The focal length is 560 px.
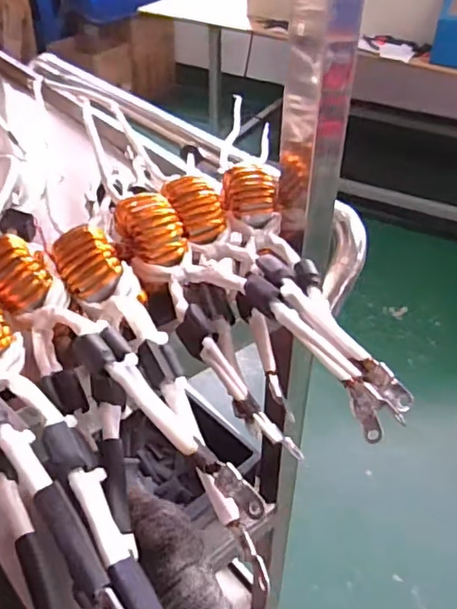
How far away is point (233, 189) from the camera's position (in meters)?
0.49

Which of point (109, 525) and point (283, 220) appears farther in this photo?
point (283, 220)

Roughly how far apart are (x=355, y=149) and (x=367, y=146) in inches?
2.48

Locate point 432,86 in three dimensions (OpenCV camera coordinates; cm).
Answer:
(79.8, -84.9, 221.3)

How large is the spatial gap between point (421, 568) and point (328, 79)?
131.0 centimetres

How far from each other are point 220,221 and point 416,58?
164.7cm

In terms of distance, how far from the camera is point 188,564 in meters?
0.32

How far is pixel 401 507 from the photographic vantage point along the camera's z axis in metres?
1.43

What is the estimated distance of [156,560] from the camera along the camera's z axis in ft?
1.04

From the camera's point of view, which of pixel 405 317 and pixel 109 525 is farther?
pixel 405 317

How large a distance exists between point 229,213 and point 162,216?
0.208ft

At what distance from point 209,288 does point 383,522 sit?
1262mm

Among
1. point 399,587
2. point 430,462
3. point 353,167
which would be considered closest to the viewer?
point 399,587

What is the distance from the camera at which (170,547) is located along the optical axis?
0.32 meters

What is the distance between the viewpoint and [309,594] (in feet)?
3.85

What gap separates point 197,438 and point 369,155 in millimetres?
2489

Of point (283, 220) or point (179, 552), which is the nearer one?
point (179, 552)

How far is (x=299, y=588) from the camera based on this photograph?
1183 millimetres

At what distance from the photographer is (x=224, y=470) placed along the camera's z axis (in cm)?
28.7

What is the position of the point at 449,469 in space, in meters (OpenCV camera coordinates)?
(0.579, 0.431, 1.402)

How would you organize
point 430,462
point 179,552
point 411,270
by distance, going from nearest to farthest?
point 179,552
point 430,462
point 411,270

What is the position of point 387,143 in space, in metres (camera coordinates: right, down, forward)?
(0.701, -0.708, 2.493)

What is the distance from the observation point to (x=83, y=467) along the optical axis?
301mm
